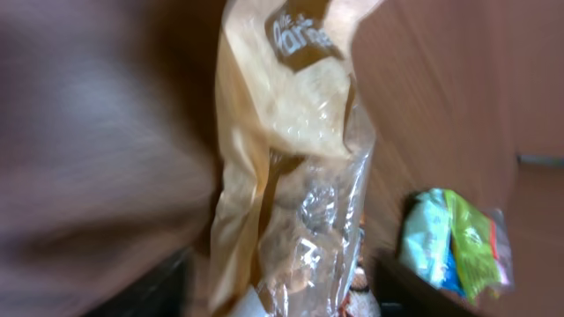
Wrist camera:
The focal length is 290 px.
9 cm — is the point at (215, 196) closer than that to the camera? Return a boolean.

false

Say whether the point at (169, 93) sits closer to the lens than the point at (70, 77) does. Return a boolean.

false

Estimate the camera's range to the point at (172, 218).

13.3 cm

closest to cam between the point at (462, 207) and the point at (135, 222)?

the point at (135, 222)

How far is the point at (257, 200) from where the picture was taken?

12.3 cm

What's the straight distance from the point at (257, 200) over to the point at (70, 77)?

8.3 cm

